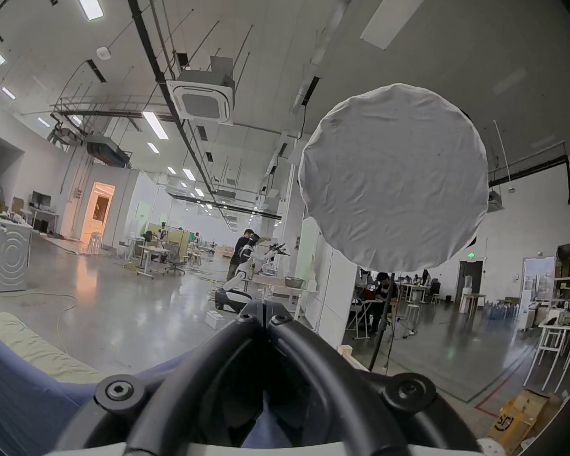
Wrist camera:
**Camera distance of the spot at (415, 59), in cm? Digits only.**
272.2

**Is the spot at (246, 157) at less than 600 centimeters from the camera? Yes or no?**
no

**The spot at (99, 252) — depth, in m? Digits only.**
4.666

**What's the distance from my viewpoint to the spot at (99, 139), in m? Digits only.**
4.116

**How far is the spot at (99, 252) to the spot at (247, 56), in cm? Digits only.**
676.7

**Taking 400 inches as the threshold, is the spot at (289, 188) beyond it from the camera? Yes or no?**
no

